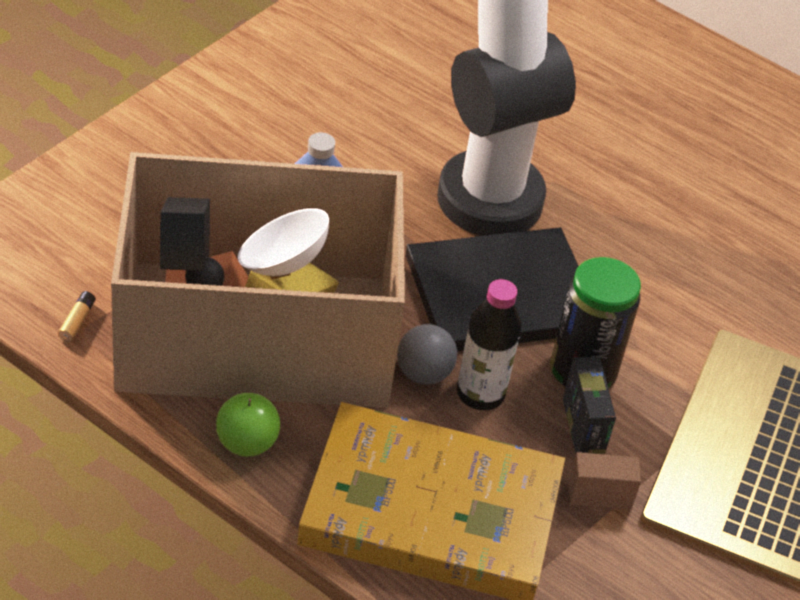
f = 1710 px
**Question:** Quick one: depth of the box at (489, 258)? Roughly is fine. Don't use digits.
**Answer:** two hundred three centimetres

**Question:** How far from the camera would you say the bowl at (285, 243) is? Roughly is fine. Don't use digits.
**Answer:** one hundred eighty-seven centimetres

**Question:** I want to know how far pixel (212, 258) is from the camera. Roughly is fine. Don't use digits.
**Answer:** one hundred eighty-six centimetres

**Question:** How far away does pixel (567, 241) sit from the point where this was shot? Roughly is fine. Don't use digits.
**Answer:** two hundred seven centimetres

